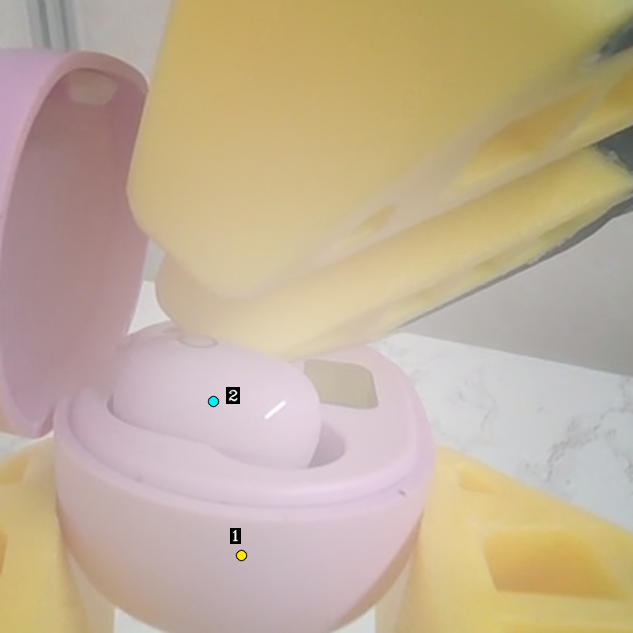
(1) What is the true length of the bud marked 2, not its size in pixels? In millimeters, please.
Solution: 21 millimetres
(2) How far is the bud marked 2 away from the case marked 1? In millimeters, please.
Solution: 14 millimetres
